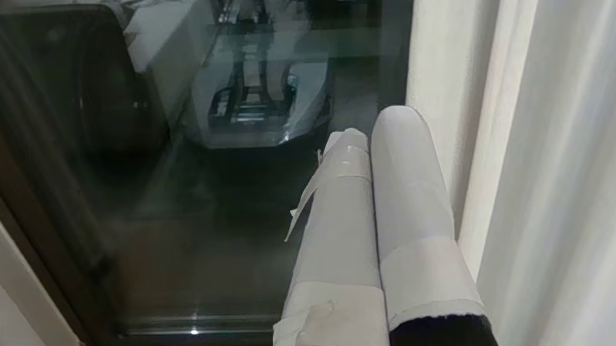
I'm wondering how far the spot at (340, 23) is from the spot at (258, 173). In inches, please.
Roughly 13.5 inches in a straight line.
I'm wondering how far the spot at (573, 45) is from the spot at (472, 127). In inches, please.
Roughly 6.6 inches in a straight line.
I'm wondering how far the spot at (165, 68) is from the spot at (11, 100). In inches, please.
Roughly 11.2 inches in a straight line.
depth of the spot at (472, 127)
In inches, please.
Approximately 25.6 inches.
